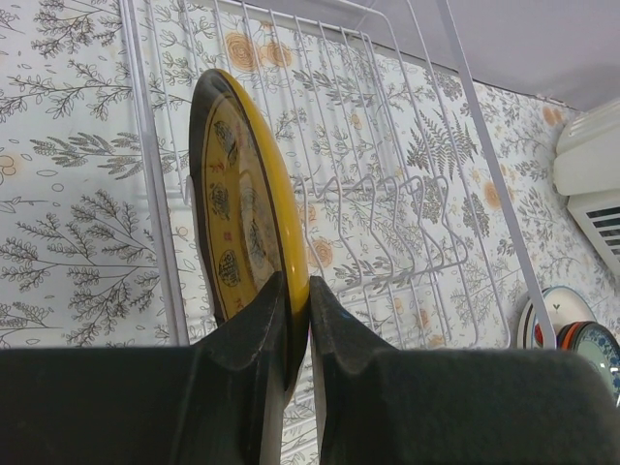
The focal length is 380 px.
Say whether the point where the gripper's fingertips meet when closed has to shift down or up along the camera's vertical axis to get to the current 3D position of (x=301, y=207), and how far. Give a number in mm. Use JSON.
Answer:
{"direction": "up", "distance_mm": 44}

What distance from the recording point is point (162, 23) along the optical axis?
0.32 m

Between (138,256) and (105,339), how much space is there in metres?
0.06

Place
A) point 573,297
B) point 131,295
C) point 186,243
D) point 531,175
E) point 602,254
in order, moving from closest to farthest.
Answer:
point 131,295 → point 186,243 → point 573,297 → point 531,175 → point 602,254

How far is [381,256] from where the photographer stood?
0.39 meters

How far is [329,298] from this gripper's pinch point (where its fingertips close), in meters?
0.04

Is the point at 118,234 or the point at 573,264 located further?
the point at 573,264

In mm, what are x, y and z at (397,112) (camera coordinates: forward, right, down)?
(457, 115, -148)

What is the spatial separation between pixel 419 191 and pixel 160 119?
29.2 cm

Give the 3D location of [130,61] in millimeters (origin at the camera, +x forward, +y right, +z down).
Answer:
(293, -134, -136)

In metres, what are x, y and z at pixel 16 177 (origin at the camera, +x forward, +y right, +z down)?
(0.239, -0.181, -0.037)

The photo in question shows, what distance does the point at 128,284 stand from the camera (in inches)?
10.25

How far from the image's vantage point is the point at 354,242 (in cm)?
37.7

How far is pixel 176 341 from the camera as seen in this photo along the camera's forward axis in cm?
27.0

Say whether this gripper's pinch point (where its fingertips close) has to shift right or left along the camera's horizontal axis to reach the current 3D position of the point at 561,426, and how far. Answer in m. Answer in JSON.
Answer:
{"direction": "right", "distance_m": 0.022}

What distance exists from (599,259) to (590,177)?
185 mm

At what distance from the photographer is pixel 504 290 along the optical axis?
1.638ft

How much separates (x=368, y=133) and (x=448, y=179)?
0.14 metres

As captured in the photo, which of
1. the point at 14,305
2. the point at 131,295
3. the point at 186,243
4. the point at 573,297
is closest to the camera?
the point at 14,305

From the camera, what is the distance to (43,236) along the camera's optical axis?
0.24 meters

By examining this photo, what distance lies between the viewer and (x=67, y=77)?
26.7 centimetres

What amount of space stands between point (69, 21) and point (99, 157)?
0.10 meters

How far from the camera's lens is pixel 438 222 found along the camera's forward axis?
1.491ft

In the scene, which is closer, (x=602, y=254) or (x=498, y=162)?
(x=498, y=162)

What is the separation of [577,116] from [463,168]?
386 mm

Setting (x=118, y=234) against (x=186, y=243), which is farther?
(x=186, y=243)

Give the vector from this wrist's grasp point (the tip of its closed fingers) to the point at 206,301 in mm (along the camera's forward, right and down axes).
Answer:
(137, -71, 32)
